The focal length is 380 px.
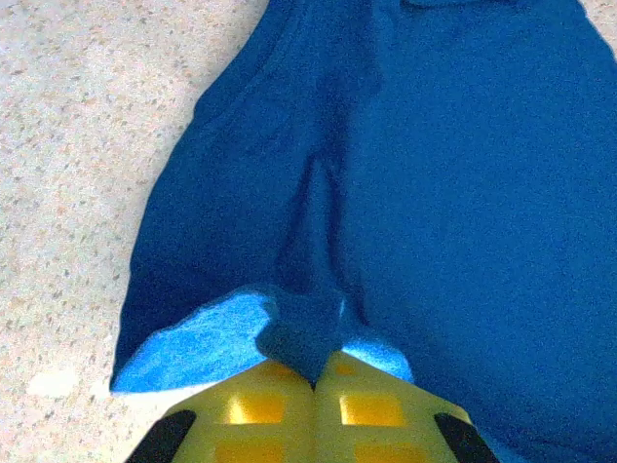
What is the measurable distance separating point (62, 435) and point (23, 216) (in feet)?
0.470

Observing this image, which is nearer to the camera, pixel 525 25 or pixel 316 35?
pixel 316 35

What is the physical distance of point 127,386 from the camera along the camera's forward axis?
236 millimetres

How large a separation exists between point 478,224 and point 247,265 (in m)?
0.194

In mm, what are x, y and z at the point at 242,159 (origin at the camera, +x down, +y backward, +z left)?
(-49, -257, 45)

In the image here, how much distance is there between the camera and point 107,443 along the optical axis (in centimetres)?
25.4

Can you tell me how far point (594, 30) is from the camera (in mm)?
340

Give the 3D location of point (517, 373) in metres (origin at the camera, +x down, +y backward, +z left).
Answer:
(0.129, -0.340, -0.189)

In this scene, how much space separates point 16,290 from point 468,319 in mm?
331

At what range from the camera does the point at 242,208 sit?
10.24 inches

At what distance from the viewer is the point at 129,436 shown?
0.845 feet

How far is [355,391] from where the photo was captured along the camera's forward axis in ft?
0.231

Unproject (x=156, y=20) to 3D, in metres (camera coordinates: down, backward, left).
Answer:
(-0.133, -0.237, 0.096)

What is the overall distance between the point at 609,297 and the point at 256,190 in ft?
1.189

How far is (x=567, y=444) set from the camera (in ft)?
1.159

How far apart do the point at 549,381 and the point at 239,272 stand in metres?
0.309

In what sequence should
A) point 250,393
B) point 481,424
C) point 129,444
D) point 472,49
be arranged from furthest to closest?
point 481,424 → point 472,49 → point 129,444 → point 250,393

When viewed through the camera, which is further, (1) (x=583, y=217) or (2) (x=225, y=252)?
(1) (x=583, y=217)

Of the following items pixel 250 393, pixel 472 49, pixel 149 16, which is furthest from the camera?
pixel 472 49

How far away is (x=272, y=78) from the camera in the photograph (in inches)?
10.07

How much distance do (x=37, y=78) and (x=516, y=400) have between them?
443 millimetres

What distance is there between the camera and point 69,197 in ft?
0.763
